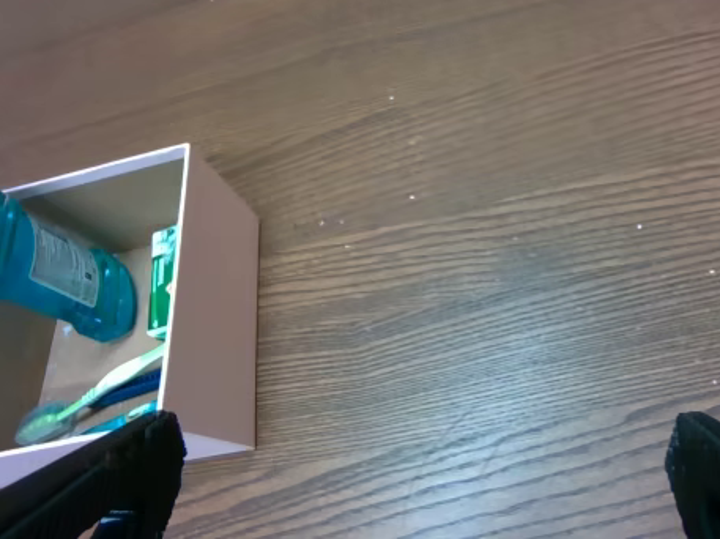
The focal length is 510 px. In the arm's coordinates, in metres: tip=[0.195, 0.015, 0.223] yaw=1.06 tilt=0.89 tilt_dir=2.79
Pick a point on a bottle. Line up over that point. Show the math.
Bottle: at (10, 260)
Going straight down, the gripper lands at: (494, 482)
Error right in the picture ~ -0.283 m
Error up in the picture ~ 0.119 m
Picture right, in the arm's axes = (cos(yaw), sin(yaw)) = (cos(1.06), sin(1.06)) = (0.489, 0.872)
Picture up, in the arm's axes = (-sin(yaw), cos(yaw)) = (-0.872, 0.489)
Move = error right * picture right + error up * picture up = -0.283 * (0.489, 0.872) + 0.119 * (-0.872, 0.489) = (-0.242, -0.189) m
Goal = tip + move = (0.195, 0.015) + (-0.242, -0.189) = (-0.047, -0.174) m
Distance to move = sqrt((-0.242)**2 + (-0.189)**2) = 0.307 m
Lined up before the move (within 0.02 m)? 0.307 >= 0.02, so no
